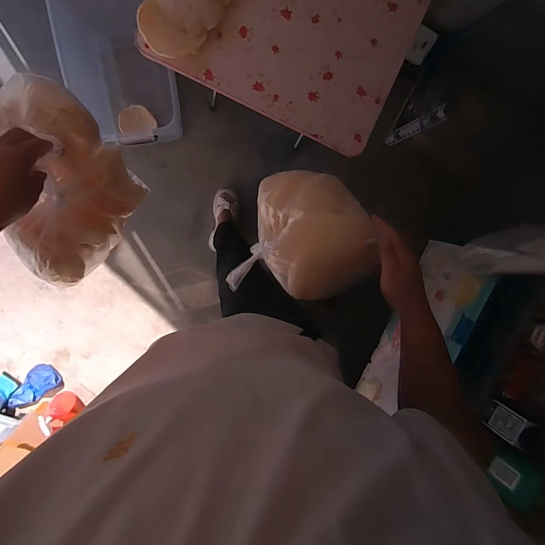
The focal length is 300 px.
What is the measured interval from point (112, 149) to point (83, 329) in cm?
100.9

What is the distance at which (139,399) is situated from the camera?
0.889 feet

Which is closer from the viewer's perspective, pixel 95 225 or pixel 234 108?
pixel 95 225

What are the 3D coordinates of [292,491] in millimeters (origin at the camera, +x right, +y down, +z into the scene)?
(12, 138, 196)

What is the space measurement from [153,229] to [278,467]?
1.159 metres

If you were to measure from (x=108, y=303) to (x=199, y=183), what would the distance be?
64.5cm

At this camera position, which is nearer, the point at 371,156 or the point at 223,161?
the point at 223,161

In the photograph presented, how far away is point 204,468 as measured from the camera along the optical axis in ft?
0.678

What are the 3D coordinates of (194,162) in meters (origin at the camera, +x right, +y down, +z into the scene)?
(-0.316, -0.441, 1.155)

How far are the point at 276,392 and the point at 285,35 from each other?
78.0 cm

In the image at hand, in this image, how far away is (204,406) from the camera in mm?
249

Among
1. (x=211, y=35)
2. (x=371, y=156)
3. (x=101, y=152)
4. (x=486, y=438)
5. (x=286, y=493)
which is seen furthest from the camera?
(x=371, y=156)

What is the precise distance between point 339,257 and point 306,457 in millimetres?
286

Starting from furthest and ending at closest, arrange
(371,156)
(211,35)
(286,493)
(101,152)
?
(371,156), (211,35), (101,152), (286,493)

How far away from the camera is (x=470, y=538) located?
0.197 m

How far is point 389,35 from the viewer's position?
704mm

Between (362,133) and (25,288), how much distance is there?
138.7 cm

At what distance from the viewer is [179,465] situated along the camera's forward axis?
0.682 ft

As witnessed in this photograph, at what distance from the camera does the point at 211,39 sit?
64.1 cm

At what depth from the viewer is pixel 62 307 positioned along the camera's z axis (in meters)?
1.222

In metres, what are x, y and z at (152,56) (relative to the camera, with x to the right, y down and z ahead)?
(-0.273, -0.491, 0.640)

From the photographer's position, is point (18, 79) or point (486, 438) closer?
point (18, 79)

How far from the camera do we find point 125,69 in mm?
1066
